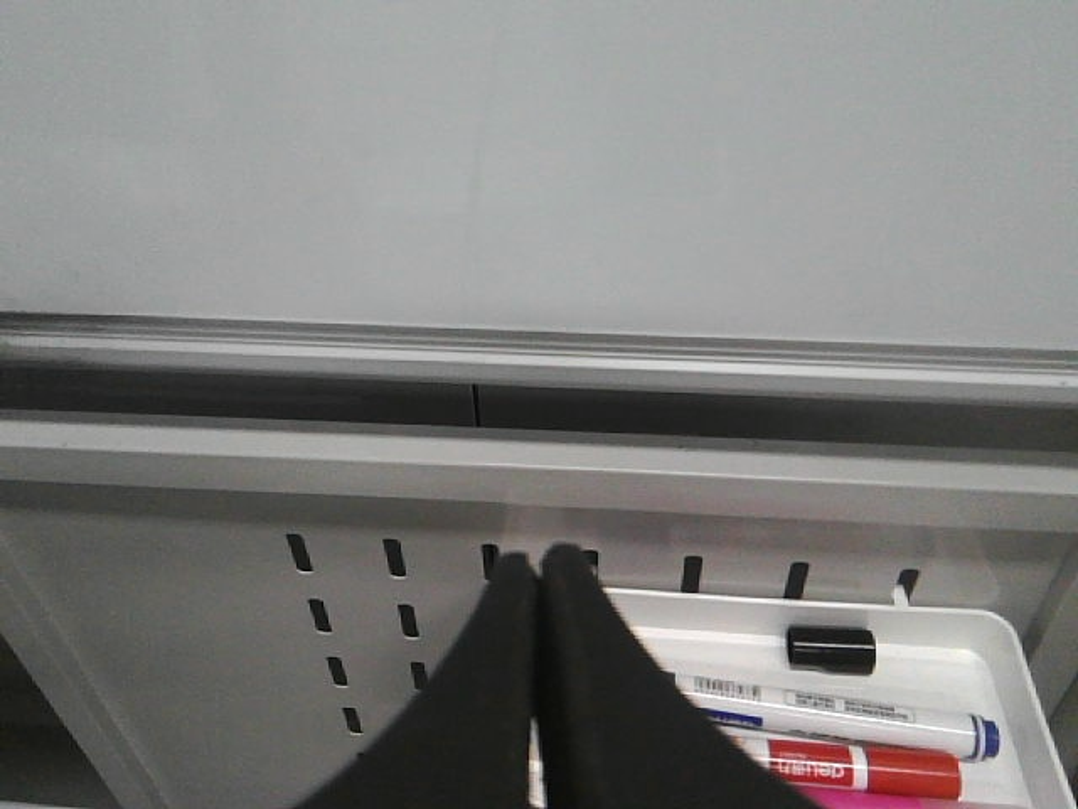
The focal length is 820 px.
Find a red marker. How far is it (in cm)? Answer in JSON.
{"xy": [859, 771], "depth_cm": 28.4}
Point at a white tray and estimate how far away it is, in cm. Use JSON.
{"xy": [1011, 676], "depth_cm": 30.4}
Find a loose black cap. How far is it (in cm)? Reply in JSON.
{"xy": [829, 648], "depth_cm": 31.9}
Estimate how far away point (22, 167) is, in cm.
23.7
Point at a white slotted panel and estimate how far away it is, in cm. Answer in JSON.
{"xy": [170, 641], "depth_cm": 39.6}
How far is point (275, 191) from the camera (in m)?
0.234
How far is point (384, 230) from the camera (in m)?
0.238
